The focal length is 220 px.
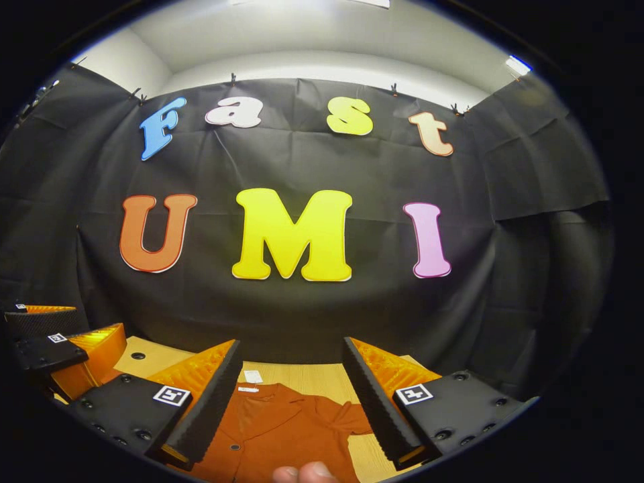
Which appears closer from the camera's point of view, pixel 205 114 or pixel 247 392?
pixel 247 392

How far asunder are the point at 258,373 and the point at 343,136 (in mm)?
964

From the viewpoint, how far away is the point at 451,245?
2.293 ft

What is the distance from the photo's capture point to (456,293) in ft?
2.264

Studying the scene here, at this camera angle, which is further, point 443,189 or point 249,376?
point 443,189

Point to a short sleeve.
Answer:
(348, 416)

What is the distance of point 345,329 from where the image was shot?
62.2 centimetres

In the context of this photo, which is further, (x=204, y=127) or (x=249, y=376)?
(x=204, y=127)

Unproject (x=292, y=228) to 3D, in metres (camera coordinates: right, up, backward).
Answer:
(-0.085, 0.043, -0.610)

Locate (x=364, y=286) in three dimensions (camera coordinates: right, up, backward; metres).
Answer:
(0.131, -0.150, -0.626)

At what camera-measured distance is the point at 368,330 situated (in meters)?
0.635

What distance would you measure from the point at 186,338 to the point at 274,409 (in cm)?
42.0

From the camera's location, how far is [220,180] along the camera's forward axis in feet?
1.953

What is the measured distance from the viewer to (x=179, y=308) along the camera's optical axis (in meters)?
0.537

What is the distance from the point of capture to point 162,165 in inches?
21.67

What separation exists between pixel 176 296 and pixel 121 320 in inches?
14.70

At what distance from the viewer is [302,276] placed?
602 mm

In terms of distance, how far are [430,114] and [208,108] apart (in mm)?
1006
